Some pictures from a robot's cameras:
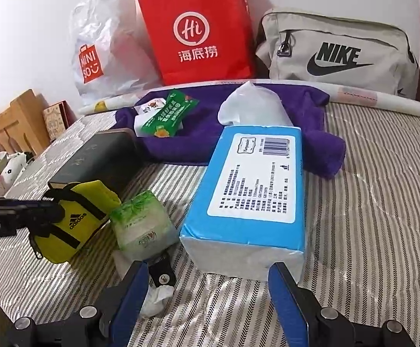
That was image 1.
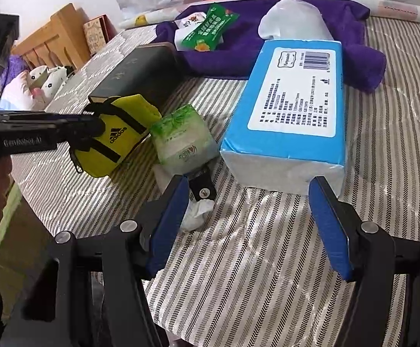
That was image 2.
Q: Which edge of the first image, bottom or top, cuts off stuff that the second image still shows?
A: Bottom.
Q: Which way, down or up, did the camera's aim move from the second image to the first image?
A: Up.
